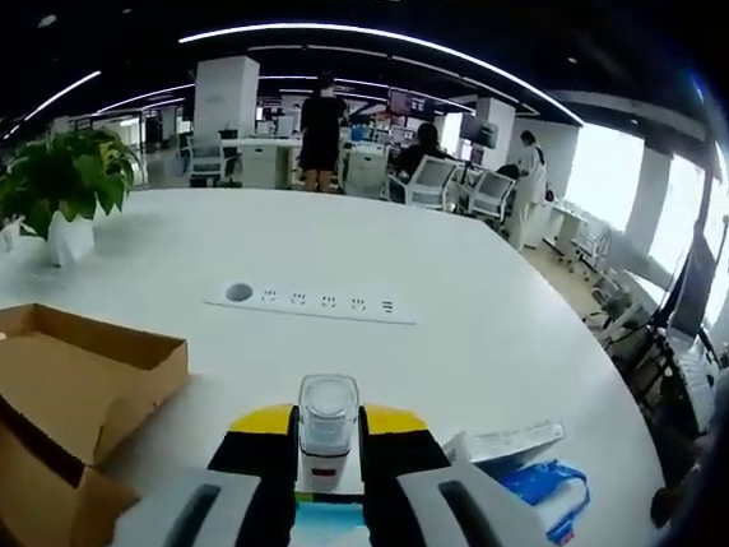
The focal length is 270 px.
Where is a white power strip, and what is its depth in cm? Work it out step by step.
Pixel: (328, 305)
Edges: (218, 293), (412, 311)
Apparent span = sqrt((412 - 218)**2 + (311 - 293)**2) = 195 px
True span ~ 27.9 cm
Distance from the camera = focal length * true span / apparent span = 270 * 27.9 / 195 = 38.6 cm
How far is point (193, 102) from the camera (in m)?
4.029
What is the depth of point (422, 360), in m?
0.295
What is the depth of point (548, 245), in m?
3.225
